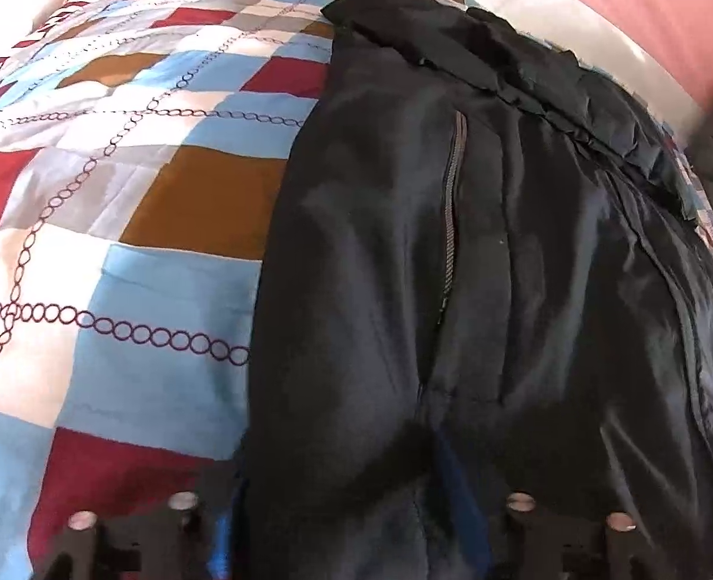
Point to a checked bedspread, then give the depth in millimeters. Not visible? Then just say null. (x=60, y=238), 122 mm
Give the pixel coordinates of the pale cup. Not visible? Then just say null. null
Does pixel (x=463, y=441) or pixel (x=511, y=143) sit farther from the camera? Pixel (x=511, y=143).
